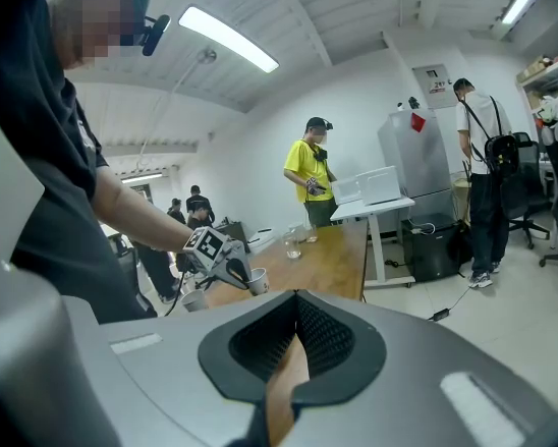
The depth of the surface at (221, 104) is 81.0 inches.
Measured from the camera, the surface at (416, 282) is 39.1 inches away.
Between the surface at (181, 180) and the surface at (377, 190), the lens is nearest to the surface at (377, 190).
Of the surface at (323, 254) and the surface at (213, 253), the camera is farther from the surface at (323, 254).
From the lens, the surface at (438, 188) is about 39.1 inches away.
As the crow flies, the surface at (416, 282) to the surface at (438, 188) is 35.6 inches.
From the surface at (323, 254) to the surface at (213, 253) it is 17.3 inches.
